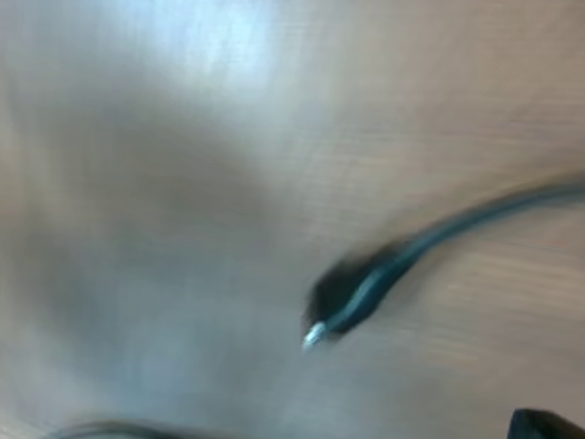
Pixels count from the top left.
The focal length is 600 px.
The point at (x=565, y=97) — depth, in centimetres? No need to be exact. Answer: I'd estimate 17 cm.
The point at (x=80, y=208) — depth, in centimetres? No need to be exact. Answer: I'd estimate 27 cm.
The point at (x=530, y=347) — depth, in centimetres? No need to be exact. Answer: I'd estimate 20 cm.
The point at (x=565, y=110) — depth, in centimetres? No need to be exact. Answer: I'd estimate 17 cm.
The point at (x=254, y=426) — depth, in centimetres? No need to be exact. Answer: I'd estimate 25 cm.
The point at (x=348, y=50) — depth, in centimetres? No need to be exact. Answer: I'd estimate 19 cm.
